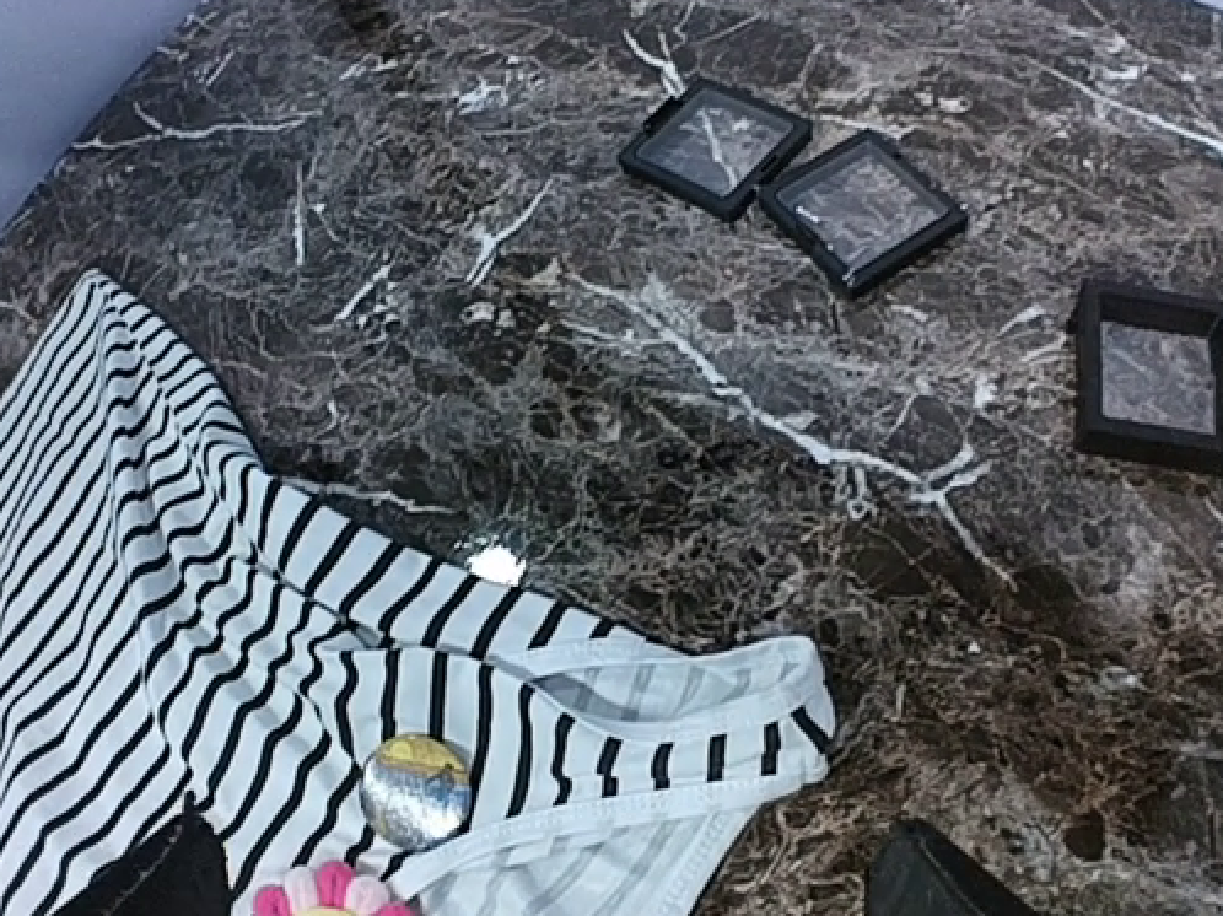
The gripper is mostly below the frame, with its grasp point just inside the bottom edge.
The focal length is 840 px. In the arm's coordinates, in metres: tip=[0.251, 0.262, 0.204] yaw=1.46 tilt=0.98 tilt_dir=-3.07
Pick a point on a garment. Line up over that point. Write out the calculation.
Garment: at (126, 627)
Spot straight below the gripper: (700, 872)
Gap right in the picture ≈ -0.261 m
Gap up in the picture ≈ 0.101 m
Picture right, in the arm's axes = (cos(yaw), sin(yaw)) = (cos(1.46), sin(1.46)) = (0.111, 0.994)
Picture up, in the arm's axes = (-sin(yaw), cos(yaw)) = (-0.994, 0.111)
Move = gap right × picture right + gap up × picture up = -0.261 × (0.111, 0.994) + 0.101 × (-0.994, 0.111) = (-0.129, -0.248) m
New position = tip + move = (0.251, 0.262) + (-0.129, -0.248) = (0.122, 0.014) m
Length of the move = √((-0.129)² + (-0.248)²) = 0.280 m
Already lined up (within 0.02 m)? 0.280 ≥ 0.02, so no
